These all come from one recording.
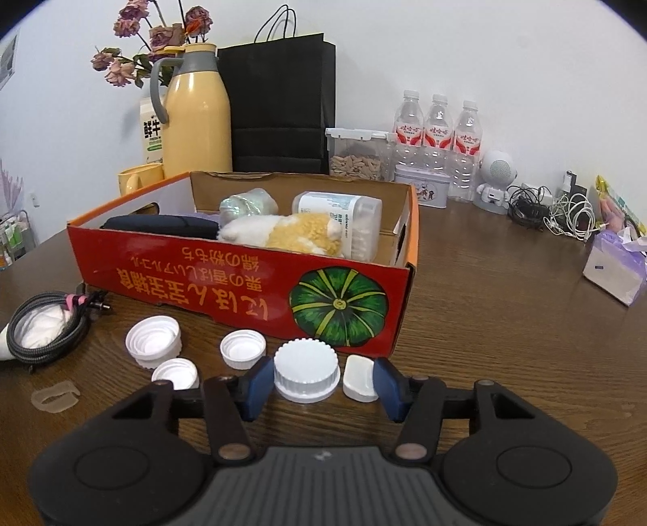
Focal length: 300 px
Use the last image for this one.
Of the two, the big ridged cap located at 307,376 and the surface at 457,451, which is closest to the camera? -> surface at 457,451
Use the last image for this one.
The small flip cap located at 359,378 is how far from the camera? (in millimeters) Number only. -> 167
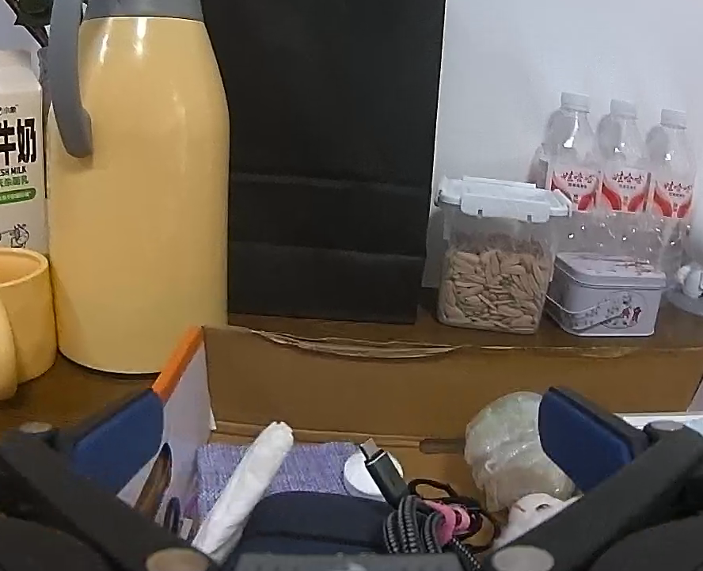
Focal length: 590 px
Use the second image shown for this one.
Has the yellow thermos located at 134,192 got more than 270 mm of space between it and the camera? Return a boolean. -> true
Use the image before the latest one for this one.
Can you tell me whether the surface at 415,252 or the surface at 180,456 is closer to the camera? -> surface at 180,456
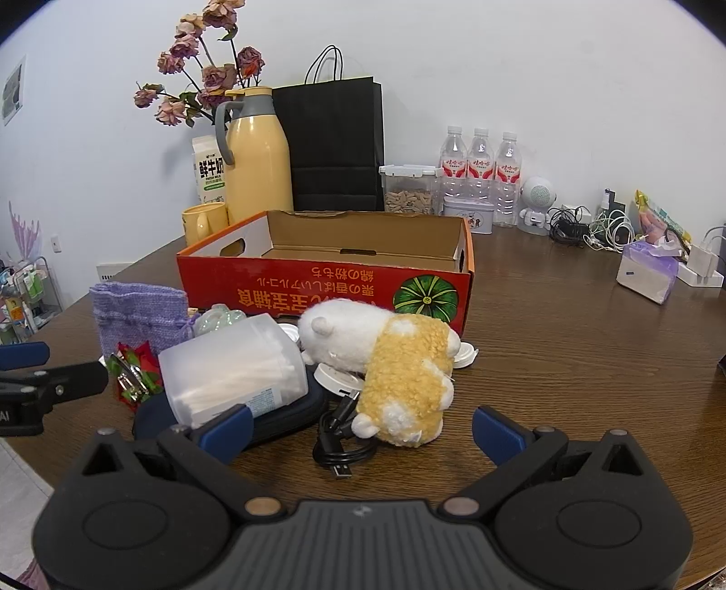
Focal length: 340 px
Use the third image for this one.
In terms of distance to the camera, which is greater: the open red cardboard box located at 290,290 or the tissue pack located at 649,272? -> tissue pack
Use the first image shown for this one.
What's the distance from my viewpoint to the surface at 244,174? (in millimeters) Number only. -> 384
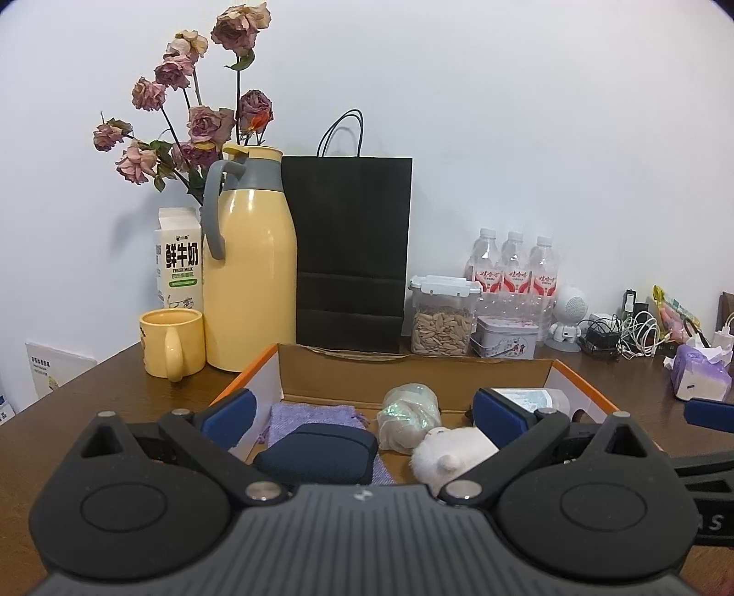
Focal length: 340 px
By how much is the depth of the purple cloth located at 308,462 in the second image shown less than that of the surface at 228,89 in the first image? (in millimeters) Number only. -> 199
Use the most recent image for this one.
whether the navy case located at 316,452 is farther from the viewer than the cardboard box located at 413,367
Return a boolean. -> false
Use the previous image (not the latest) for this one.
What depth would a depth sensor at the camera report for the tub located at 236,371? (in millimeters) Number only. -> 180
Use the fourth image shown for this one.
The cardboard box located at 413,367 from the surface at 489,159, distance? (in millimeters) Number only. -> 480
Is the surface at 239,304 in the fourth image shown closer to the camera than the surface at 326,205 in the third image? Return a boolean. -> true
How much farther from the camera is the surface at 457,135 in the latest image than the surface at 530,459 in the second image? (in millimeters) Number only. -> 350
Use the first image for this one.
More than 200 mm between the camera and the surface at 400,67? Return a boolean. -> true
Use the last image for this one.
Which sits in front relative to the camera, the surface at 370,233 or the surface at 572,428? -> surface at 572,428
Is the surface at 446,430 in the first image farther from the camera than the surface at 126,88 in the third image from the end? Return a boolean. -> false
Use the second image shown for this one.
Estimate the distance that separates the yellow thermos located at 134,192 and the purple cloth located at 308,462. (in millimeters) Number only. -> 203
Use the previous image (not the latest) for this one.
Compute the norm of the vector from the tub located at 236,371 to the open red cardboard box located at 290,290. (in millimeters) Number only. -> 161
